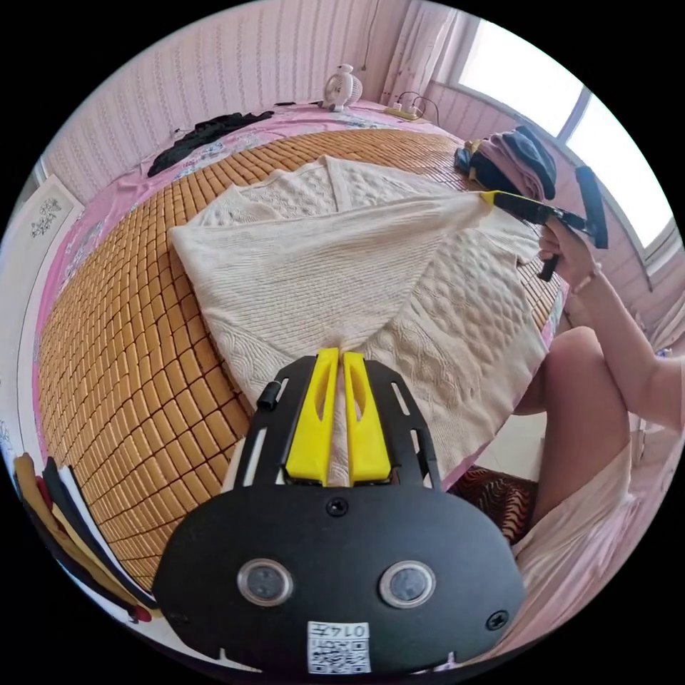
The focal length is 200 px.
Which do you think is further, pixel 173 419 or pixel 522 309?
pixel 522 309

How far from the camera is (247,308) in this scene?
206 mm

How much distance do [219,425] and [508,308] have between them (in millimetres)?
428

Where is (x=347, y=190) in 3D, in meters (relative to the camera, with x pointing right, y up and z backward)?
(0.006, 0.293, -0.305)

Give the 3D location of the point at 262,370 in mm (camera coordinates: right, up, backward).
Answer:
(-82, -21, -189)

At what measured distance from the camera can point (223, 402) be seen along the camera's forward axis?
19.2 cm

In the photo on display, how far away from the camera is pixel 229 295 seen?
0.677 feet

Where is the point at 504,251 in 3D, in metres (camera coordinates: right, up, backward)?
(0.304, 0.186, -0.284)

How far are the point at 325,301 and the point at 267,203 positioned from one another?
0.766 feet

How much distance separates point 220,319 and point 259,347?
59 millimetres

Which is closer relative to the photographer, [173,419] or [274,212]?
[173,419]

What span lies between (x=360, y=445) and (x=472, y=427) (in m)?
0.20

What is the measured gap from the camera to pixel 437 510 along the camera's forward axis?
4.2 cm

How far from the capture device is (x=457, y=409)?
20.2 cm

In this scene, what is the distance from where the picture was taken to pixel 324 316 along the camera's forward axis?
0.709 ft

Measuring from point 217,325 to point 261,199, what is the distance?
25.5 centimetres

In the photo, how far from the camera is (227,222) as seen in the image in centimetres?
25.2

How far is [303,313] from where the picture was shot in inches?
8.46

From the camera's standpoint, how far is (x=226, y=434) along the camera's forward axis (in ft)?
0.60

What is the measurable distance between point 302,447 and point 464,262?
1.098ft
